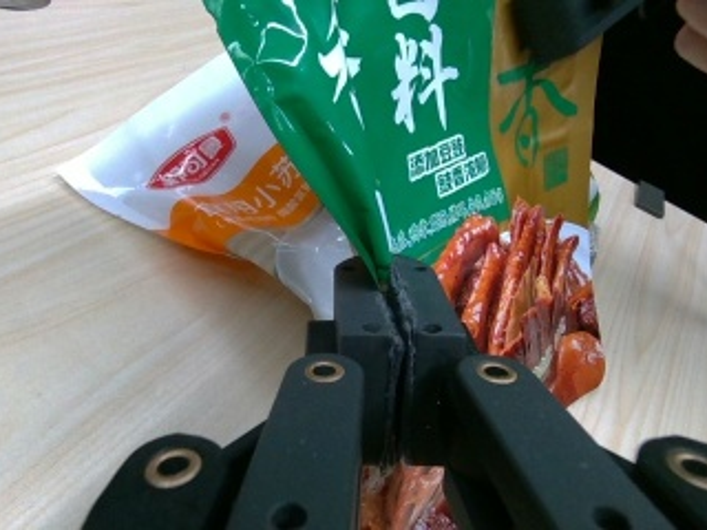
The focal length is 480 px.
> Pick the farther one: the surface at (x=85, y=237) or the green foil at (x=389, y=122).
the surface at (x=85, y=237)
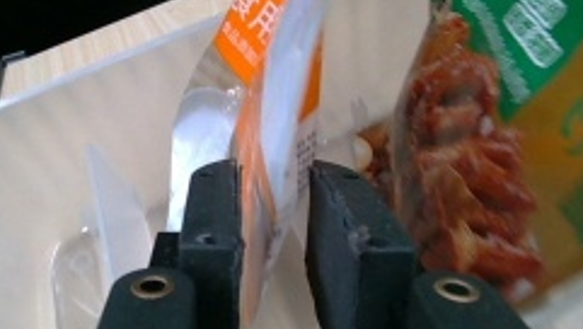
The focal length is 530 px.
> Pick the farther one: the orange-and-white pouch at (x=279, y=105) or the green-and-yellow snack bag at (x=560, y=56).
the green-and-yellow snack bag
